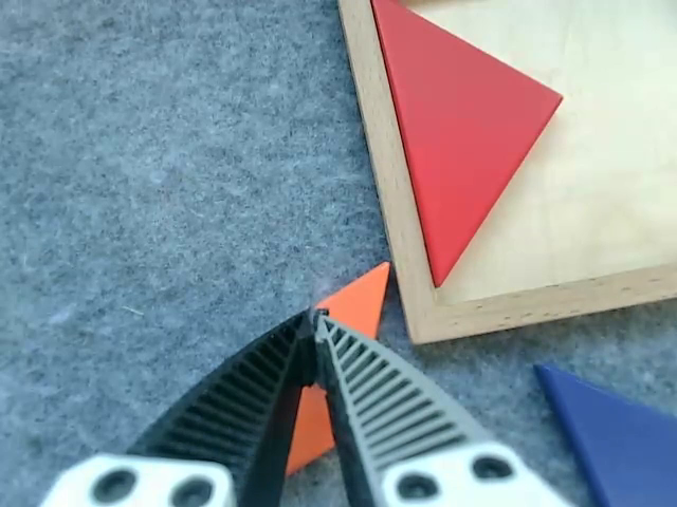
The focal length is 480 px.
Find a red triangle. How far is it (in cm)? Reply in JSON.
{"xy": [455, 117], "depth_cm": 14.1}
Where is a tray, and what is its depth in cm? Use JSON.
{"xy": [407, 243], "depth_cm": 13.7}
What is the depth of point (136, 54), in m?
0.162
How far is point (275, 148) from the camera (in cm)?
15.3
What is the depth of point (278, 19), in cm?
16.2
